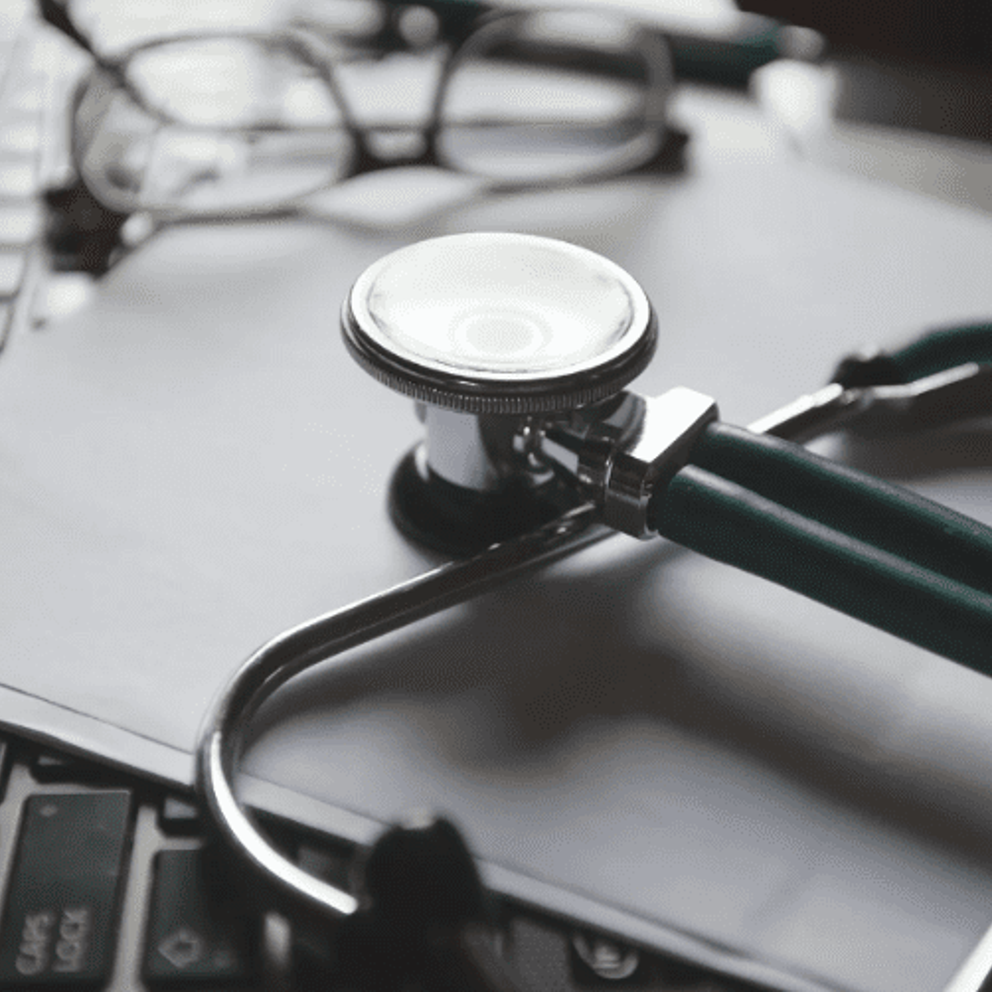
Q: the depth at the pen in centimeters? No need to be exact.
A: 45 cm
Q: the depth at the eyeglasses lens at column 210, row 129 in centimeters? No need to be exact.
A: 40 cm
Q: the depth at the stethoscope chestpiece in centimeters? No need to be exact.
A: 26 cm
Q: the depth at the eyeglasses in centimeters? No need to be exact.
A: 41 cm
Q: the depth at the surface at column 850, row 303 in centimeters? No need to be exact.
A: 35 cm
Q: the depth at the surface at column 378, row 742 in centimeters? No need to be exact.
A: 25 cm
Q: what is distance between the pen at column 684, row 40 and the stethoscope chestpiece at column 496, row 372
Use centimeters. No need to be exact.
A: 21 cm
